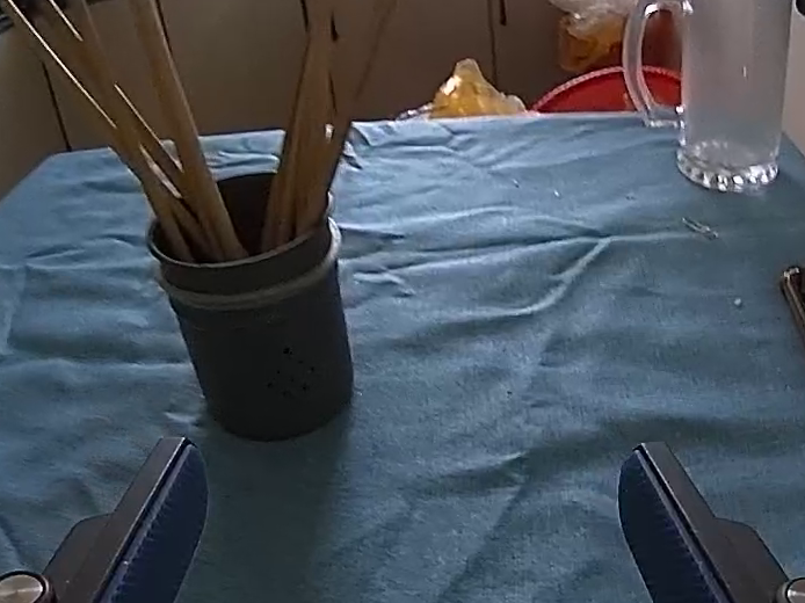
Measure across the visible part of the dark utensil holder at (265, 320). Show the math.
Physical span ≈ 7.2 cm
Edges: (182, 335), (344, 318)
Span in pixels = sqrt((344 - 182)^2 + (335 - 318)^2) = 163 px
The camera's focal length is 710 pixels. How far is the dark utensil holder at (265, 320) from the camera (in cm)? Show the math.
Depth = focal length * physical span / span in pixels = 710 * 7.2 / 163 = 31.4 cm
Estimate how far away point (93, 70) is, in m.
0.28
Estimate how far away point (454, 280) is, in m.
0.42
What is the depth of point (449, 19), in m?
1.48
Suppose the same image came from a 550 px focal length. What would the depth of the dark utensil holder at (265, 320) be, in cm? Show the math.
Depth = focal length * physical span / span in pixels = 550 * 7.2 / 163 = 24.3 cm
